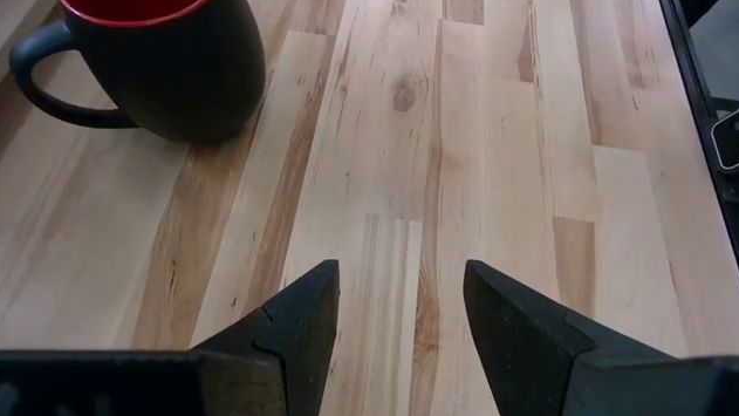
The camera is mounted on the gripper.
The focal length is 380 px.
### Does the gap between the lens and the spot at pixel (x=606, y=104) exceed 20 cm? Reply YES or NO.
YES.

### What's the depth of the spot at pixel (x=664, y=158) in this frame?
Estimated at 30.4 cm.

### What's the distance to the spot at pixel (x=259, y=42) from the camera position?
The depth is 26.1 cm.

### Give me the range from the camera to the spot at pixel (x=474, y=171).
Maybe 28.7 cm.

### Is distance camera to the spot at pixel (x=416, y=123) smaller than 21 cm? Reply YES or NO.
NO.

